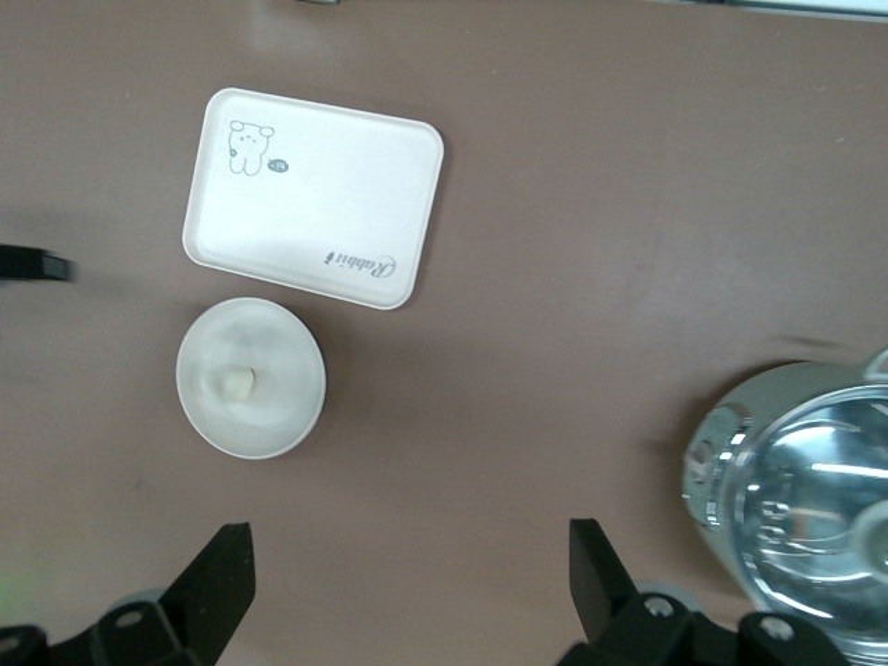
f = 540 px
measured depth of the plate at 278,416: 26 inches
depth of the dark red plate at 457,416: not found
